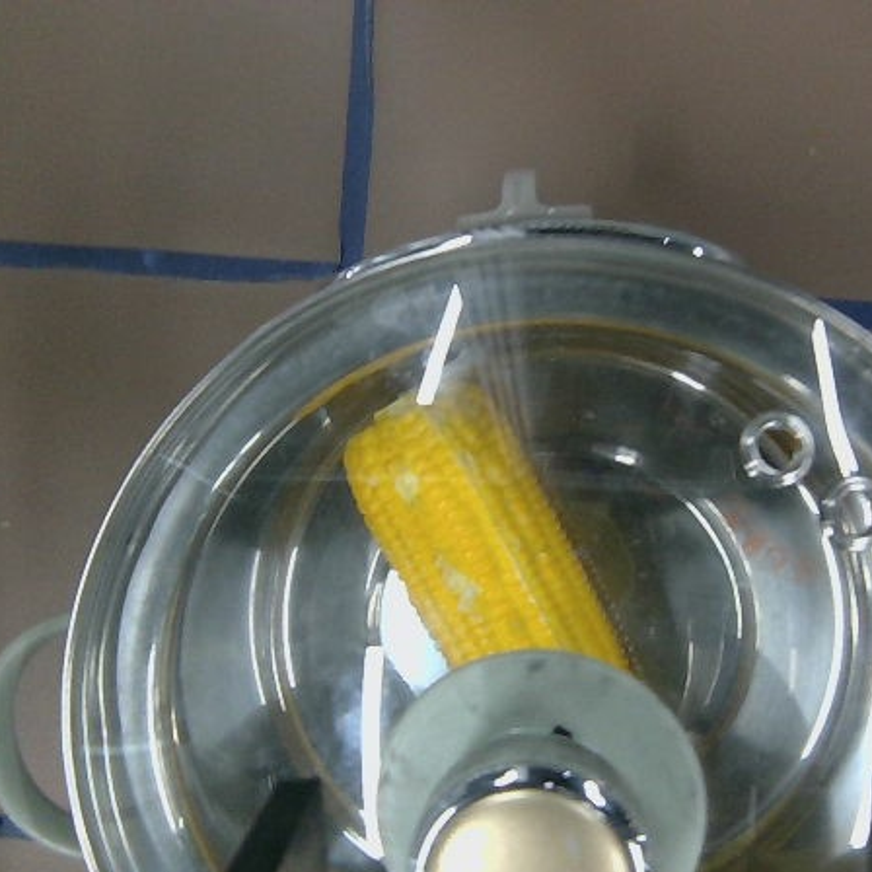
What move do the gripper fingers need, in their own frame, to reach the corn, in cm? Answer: 3.0 cm to the left / 3.2 cm up / 10.5 cm forward.
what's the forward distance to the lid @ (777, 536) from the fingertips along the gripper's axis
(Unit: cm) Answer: 14.3 cm.
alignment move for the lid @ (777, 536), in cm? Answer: 7.2 cm to the right / 1.9 cm up.
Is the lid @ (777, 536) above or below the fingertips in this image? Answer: Above.
